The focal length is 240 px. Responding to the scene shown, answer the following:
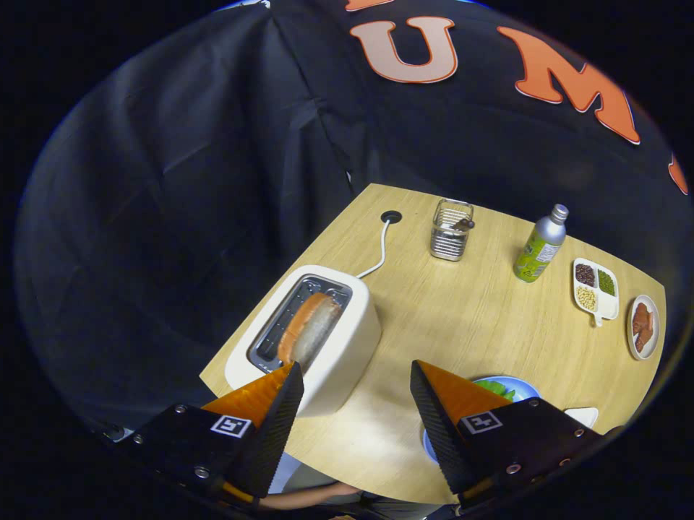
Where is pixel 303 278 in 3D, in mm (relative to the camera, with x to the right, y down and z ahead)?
(-60, 29, 328)

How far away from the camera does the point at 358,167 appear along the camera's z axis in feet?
3.051

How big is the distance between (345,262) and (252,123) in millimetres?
680

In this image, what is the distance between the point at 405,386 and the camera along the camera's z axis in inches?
12.92

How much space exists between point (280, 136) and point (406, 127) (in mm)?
458

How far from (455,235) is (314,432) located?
47.9cm

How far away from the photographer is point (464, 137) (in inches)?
21.19

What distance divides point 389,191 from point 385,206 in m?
0.094

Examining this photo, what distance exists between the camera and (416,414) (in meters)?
0.288

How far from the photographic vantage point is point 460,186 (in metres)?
0.702

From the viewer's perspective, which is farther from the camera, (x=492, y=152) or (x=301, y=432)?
(x=492, y=152)

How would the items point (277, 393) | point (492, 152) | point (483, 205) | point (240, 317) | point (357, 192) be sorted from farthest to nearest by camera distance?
point (357, 192) → point (240, 317) → point (483, 205) → point (492, 152) → point (277, 393)

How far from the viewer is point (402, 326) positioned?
40.9cm

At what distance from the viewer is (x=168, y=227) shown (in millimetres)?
583

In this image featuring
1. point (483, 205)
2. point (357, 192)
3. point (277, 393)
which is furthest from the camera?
point (357, 192)

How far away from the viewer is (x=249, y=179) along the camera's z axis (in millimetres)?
759

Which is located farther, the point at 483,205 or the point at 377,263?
the point at 483,205

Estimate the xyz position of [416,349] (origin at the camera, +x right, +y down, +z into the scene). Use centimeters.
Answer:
(12.0, 17.8, 37.0)

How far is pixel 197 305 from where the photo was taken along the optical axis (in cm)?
71.2

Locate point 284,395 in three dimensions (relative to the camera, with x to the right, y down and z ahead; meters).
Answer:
(-0.033, 0.078, 0.098)

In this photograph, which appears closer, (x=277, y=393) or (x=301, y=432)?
(x=277, y=393)

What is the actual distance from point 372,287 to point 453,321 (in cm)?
18.2

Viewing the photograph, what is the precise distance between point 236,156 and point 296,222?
41.0 cm
